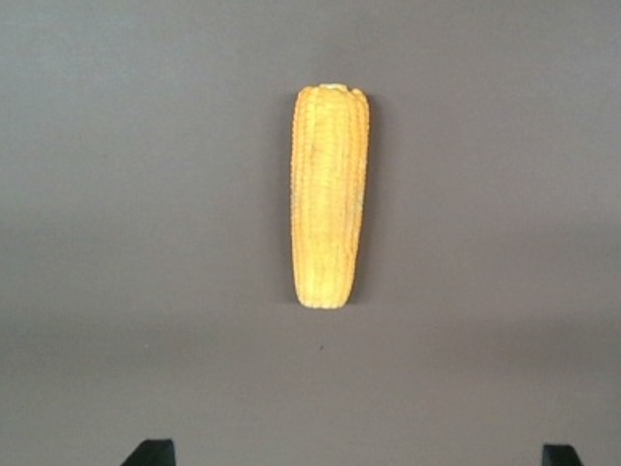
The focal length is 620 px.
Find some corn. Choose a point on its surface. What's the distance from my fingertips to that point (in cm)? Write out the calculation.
Where the fingertips would meet: pixel (364, 458), depth ≈ 16.4 cm
Corn: pixel (328, 198), depth ≈ 41.4 cm
Ahead = object depth − fingertip depth = 41.4 − 16.4 = 25.0 cm
Right of the fingertips ≈ -4.1 cm
Down from the fingertips ≈ -8.2 cm
Total distance = √(ahead² + right² + down²) = √(25.0² + (-4.1)² + (-8.2)²) = 26.6 cm
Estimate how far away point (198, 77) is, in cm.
44.3
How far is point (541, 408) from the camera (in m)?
0.493
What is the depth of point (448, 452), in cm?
49.8
